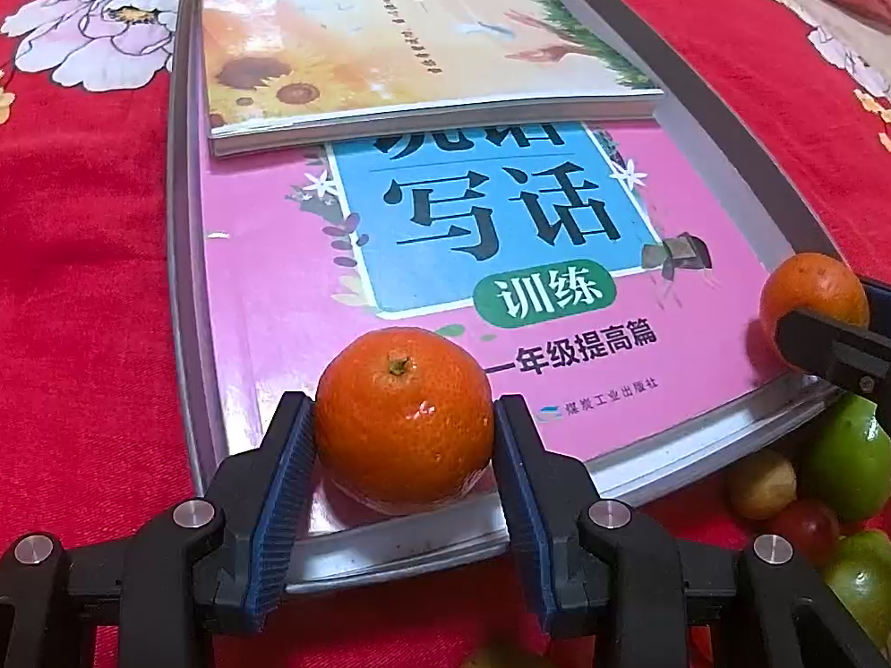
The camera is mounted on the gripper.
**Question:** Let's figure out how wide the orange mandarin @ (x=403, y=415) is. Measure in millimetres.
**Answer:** 36 mm.

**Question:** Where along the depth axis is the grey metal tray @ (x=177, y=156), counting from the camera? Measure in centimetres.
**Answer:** 15 cm.

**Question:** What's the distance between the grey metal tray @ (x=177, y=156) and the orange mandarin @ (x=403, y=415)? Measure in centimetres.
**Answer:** 10 cm.

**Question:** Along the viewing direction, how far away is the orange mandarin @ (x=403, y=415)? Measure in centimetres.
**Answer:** 10 cm.

